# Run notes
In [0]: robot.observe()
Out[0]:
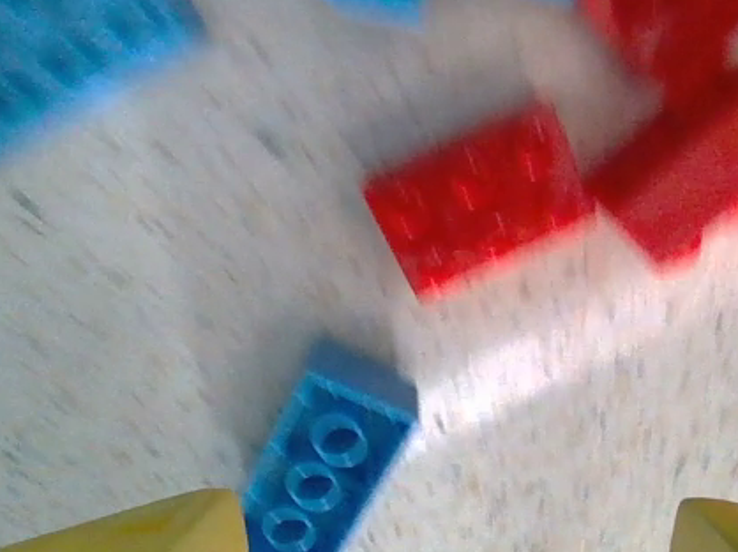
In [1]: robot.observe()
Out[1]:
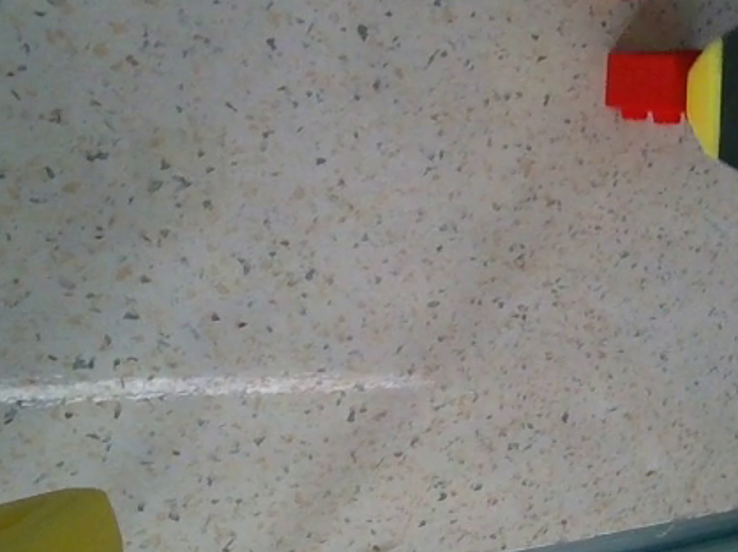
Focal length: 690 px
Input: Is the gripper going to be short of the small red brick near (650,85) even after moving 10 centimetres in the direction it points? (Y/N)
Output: Y
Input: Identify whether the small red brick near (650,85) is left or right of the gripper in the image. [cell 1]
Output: right
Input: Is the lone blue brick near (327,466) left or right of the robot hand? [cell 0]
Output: left
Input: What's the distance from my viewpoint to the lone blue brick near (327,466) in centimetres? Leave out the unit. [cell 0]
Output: 18.0
